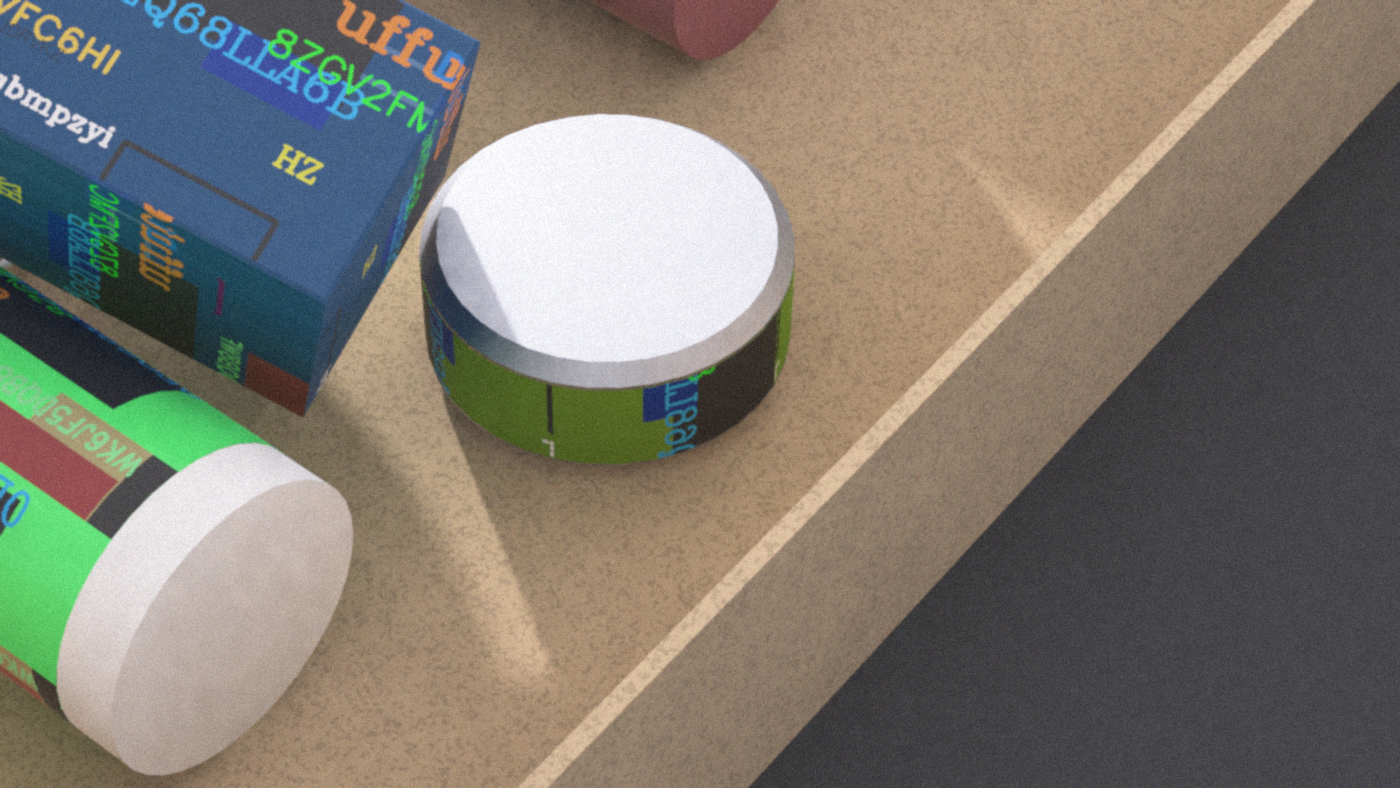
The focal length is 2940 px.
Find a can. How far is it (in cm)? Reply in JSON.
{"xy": [607, 289], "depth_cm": 65.0}
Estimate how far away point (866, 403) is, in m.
0.68
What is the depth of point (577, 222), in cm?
66.3
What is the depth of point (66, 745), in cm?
61.1
